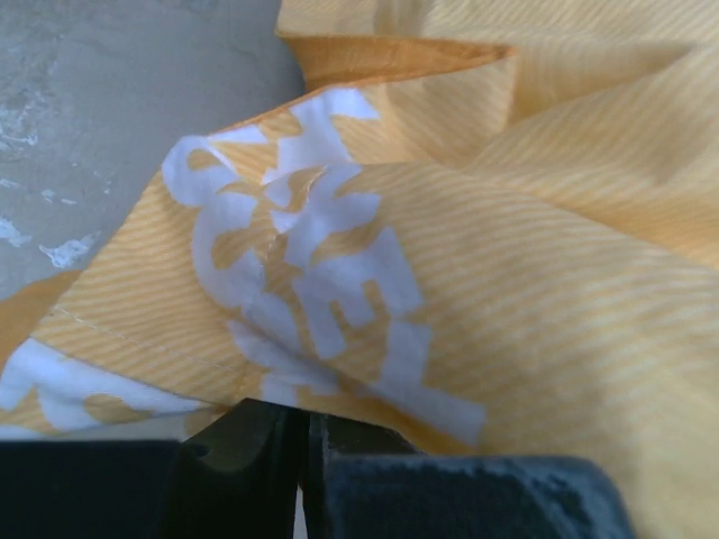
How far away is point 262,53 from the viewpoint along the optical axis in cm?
30.7

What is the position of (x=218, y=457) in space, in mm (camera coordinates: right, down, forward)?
(-22, 29, 72)

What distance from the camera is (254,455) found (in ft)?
0.242

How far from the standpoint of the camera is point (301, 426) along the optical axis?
0.338ft

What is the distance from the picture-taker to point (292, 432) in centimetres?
9.6

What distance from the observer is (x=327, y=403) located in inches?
4.08

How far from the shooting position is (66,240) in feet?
0.826

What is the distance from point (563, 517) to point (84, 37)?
1.052ft

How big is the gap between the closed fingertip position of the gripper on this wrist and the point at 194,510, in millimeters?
111

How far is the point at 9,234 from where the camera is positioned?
24.1 centimetres

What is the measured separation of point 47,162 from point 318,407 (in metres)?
0.235

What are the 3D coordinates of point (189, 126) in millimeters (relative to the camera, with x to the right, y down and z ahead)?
(-102, -86, 284)

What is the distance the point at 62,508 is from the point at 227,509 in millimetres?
18

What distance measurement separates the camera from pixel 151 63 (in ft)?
0.909

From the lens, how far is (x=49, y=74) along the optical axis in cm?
25.4

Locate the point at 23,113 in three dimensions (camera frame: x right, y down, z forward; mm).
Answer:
(-180, -83, 247)

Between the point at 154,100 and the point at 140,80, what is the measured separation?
0.044ft

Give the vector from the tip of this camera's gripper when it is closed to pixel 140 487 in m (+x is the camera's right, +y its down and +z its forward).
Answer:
(0.000, -0.011, -0.116)

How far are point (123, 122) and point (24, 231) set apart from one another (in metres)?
0.080

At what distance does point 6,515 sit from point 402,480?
26mm
